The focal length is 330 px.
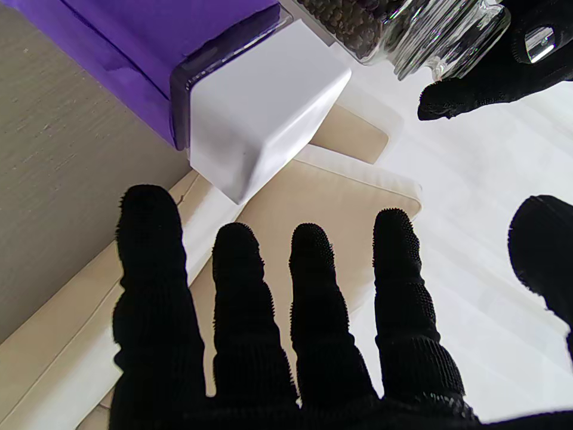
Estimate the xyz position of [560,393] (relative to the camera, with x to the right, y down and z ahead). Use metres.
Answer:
(0.369, 0.242, 0.407)

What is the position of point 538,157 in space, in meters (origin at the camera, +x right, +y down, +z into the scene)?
(0.426, -0.097, 0.515)

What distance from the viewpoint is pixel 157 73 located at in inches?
4.35

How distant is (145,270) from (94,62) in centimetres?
8.4

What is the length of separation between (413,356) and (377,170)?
42.1 centimetres

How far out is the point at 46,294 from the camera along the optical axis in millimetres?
418

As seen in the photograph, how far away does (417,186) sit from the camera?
1.569 ft

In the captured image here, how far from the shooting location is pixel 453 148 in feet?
1.658

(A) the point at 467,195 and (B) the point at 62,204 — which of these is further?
(A) the point at 467,195

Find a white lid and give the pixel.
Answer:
(258, 107)

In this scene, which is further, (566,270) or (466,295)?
(466,295)

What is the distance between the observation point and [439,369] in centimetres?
8.7

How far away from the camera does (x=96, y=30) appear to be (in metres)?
0.113

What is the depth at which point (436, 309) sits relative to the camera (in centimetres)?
42.9

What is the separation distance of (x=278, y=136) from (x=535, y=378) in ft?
1.694

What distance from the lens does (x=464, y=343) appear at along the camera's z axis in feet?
1.372

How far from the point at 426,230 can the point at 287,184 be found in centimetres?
21.3
